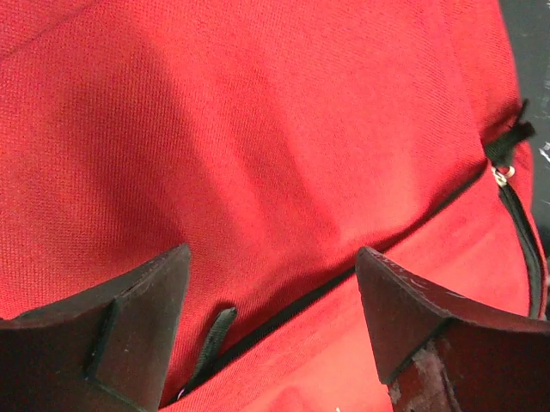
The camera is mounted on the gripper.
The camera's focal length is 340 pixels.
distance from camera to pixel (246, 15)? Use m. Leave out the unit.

0.131

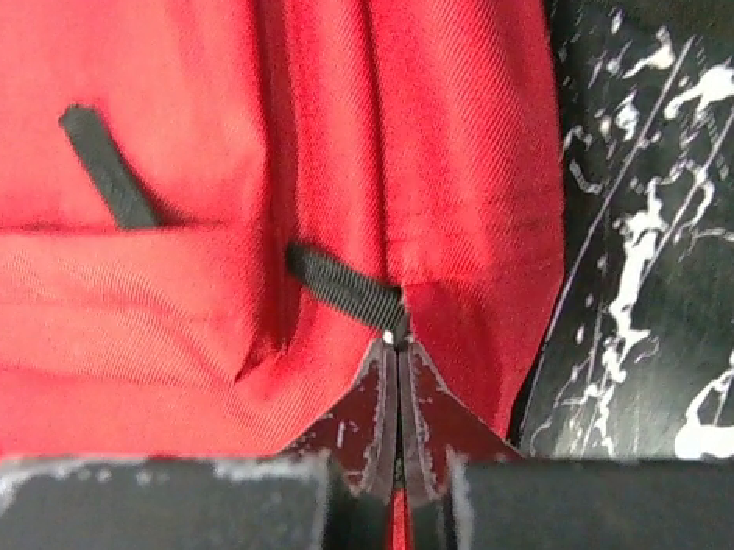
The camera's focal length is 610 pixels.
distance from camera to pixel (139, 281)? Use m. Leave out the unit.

0.197

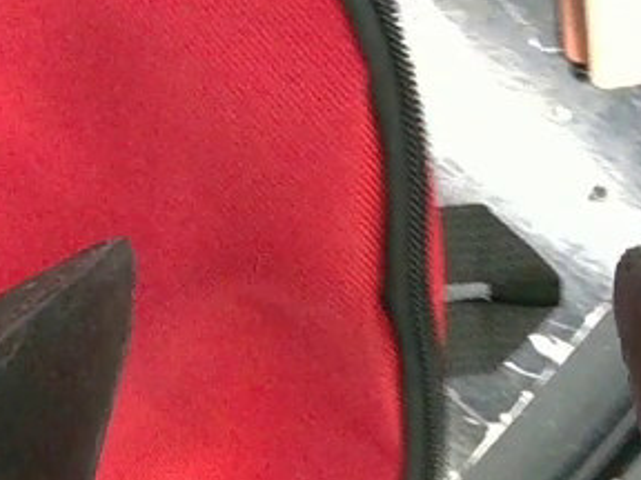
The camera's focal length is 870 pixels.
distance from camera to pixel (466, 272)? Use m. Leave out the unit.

0.278

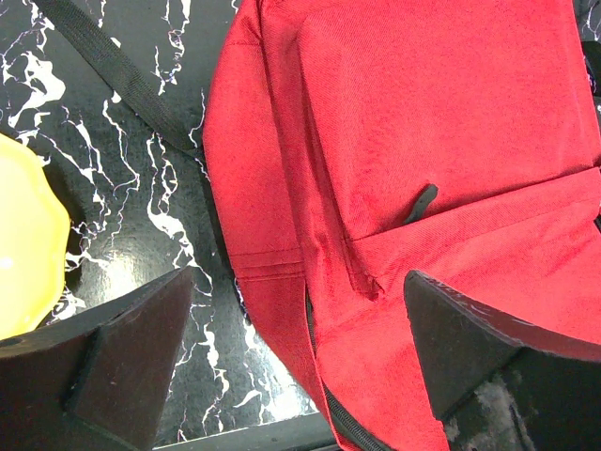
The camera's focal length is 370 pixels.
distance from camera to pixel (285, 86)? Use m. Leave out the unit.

0.243

